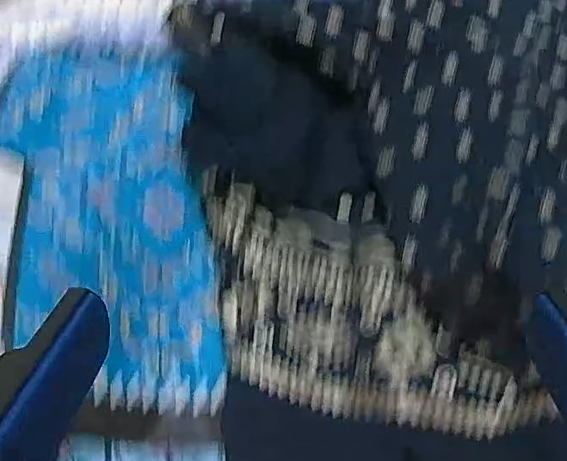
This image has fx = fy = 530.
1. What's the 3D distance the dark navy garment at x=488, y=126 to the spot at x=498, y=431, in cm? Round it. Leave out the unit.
19
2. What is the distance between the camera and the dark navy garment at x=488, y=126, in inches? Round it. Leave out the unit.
12
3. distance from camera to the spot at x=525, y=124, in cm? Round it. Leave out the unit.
31
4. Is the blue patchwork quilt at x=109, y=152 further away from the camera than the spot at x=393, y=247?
Yes
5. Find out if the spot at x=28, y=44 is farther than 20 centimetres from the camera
Yes
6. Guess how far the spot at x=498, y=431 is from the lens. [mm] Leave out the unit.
232
